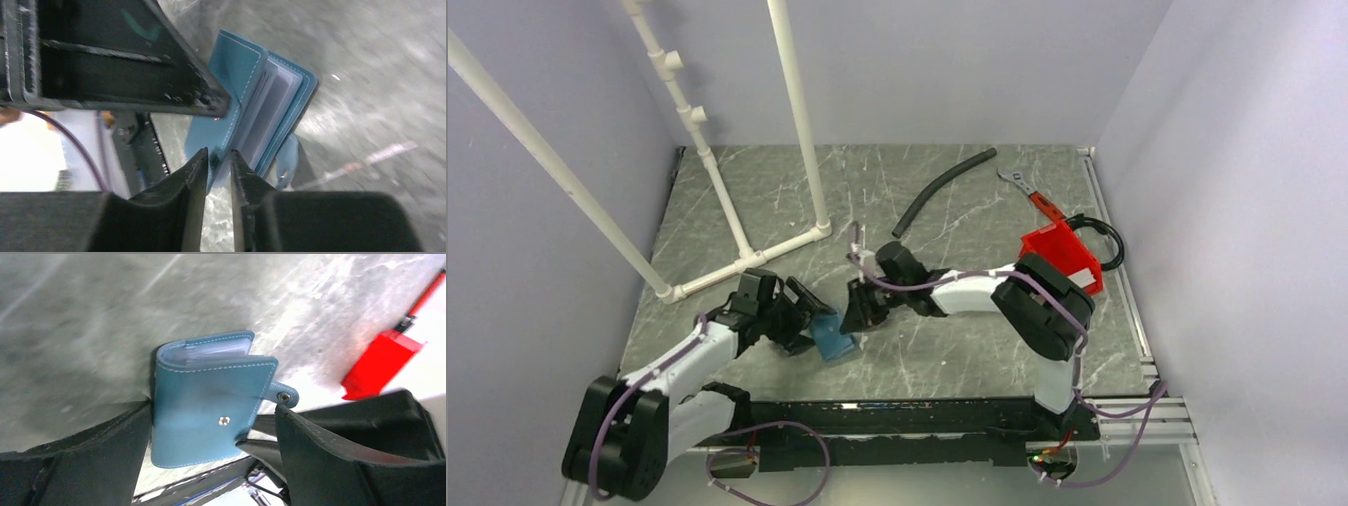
range the bin at x=381, y=362 to the surface at x=108, y=283	56 centimetres.
range the shiny metal snap stud at x=225, y=421 to the card holder at x=205, y=412	2 centimetres.
range the surface at x=82, y=471 to the surface at x=134, y=386	6 centimetres.
range the surface at x=260, y=313 to the surface at x=177, y=345	7 centimetres.
range the surface at x=285, y=295 to the surface at x=50, y=464	17 centimetres.
distance from camera to the card holder at x=205, y=412	15 centimetres.
the shiny metal snap stud at x=225, y=421 camera distance	16 centimetres.
